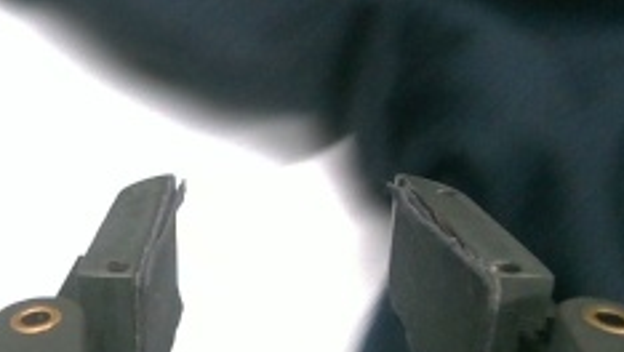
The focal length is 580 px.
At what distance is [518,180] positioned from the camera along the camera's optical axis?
214 millimetres

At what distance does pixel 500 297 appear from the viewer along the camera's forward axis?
76mm

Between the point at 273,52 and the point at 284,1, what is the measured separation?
21mm

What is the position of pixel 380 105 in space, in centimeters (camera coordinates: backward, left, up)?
(-21.2, -2.3, 2.5)

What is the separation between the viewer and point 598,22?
0.27 metres

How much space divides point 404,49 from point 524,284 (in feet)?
0.51

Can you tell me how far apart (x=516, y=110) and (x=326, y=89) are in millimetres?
69

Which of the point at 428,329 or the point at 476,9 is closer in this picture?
the point at 428,329

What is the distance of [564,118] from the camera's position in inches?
9.04

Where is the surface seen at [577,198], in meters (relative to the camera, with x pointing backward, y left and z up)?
(-0.216, -0.090, -0.008)

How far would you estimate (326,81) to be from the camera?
0.21 meters

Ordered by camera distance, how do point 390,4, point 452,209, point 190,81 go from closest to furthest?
1. point 452,209
2. point 190,81
3. point 390,4

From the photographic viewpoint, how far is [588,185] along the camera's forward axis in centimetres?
21.9

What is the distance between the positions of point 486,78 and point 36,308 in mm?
190

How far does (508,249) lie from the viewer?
8.4 centimetres

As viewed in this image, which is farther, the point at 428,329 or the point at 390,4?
the point at 390,4

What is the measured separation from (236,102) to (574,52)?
0.15 m

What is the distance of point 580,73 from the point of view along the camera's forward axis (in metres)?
0.25

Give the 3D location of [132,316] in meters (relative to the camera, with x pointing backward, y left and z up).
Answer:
(-0.071, 0.023, -0.018)

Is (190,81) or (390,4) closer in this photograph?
(190,81)

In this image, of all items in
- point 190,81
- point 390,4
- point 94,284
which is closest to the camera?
point 94,284

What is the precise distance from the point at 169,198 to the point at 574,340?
6.2 cm

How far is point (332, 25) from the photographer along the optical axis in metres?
0.21
